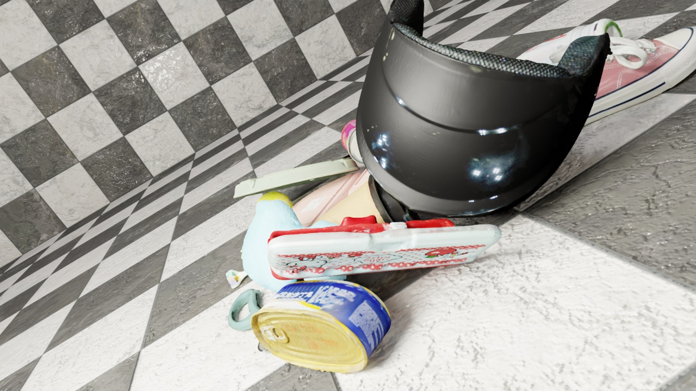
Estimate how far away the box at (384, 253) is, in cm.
47.5
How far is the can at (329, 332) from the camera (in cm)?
47.0
